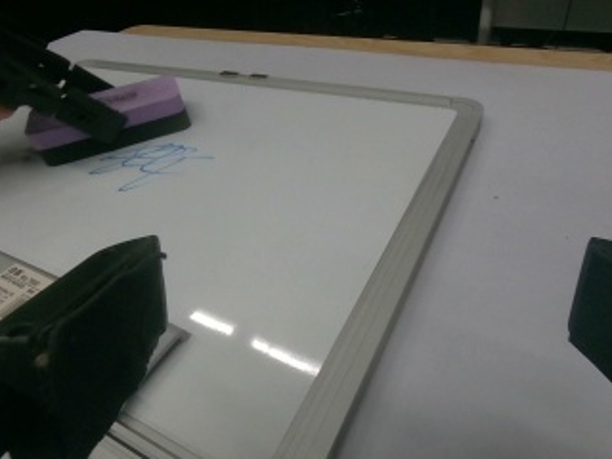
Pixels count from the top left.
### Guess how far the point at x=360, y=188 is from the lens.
About 0.244 m.

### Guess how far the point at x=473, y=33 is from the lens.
About 1.627 m.

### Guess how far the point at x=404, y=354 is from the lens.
About 0.165 m.

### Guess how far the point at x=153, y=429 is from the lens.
About 0.155 m.

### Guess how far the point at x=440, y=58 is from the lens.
About 0.391 m.

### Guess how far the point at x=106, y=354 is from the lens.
About 0.067 m.

